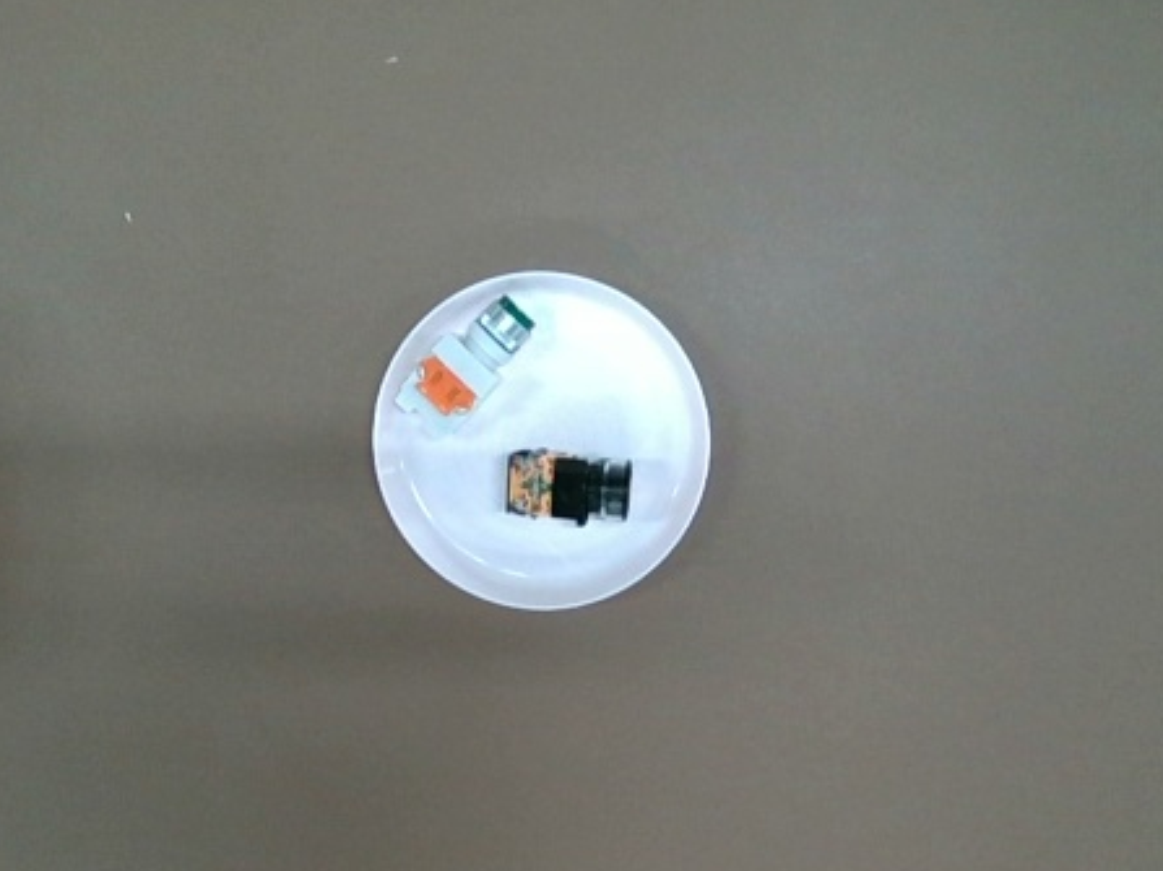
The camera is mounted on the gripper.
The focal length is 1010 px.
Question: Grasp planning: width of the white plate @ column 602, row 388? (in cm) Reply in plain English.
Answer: The white plate @ column 602, row 388: about 18.5 centimeters.

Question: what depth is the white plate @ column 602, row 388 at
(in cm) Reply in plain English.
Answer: The camera is 55.7 centimeters from the white plate @ column 602, row 388.

